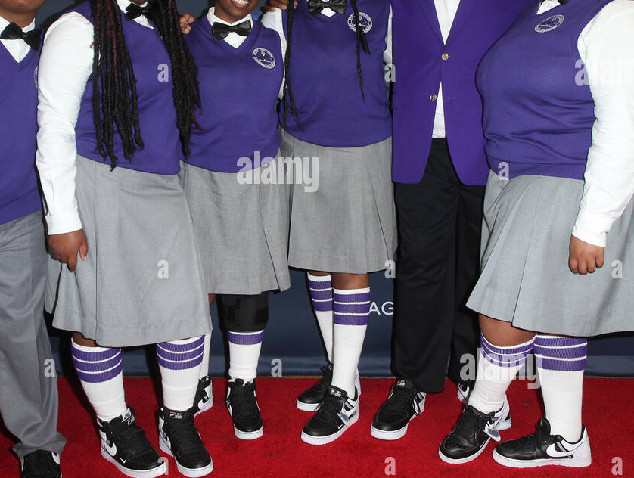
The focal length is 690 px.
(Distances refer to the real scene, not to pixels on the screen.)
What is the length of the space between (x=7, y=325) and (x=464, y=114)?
161 centimetres

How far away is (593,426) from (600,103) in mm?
1343

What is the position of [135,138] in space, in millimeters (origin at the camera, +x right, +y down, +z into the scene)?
(-541, -300, 2007)

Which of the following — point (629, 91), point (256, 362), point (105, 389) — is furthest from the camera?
point (256, 362)

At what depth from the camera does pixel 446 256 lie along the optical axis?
2614mm

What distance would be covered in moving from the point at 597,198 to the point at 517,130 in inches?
12.1

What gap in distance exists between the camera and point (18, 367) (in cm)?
209

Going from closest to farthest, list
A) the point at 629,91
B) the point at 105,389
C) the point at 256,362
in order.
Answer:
the point at 629,91 → the point at 105,389 → the point at 256,362

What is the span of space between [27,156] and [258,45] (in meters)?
0.84

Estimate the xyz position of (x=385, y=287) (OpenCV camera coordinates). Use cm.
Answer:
(31, 22, 320)

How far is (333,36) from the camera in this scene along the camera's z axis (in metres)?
2.30

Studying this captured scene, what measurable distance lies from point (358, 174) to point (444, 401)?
1059mm

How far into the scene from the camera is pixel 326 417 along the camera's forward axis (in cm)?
252

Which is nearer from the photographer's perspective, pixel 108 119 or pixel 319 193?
pixel 108 119

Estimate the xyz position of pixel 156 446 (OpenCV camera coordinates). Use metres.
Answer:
(-0.57, 0.74, 2.47)

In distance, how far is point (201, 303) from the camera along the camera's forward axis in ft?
7.16

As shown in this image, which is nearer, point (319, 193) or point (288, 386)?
point (319, 193)

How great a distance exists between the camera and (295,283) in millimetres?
3161

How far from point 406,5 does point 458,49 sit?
25 centimetres

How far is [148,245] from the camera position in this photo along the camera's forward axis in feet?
6.81

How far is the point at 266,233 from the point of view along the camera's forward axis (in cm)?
239

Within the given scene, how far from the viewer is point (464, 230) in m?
2.62

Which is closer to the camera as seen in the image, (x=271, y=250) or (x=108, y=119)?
(x=108, y=119)
